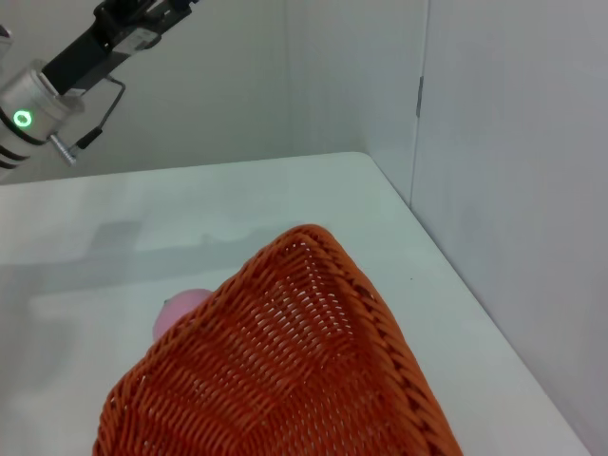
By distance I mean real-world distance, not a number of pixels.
**Any idea how far point (468, 347) is from point (448, 16)?**
12.9 inches

**Answer this for the image: point (83, 393) closer to the camera than point (85, 203)?**
yes

**Report the depth value at point (136, 321).**
23.6 inches

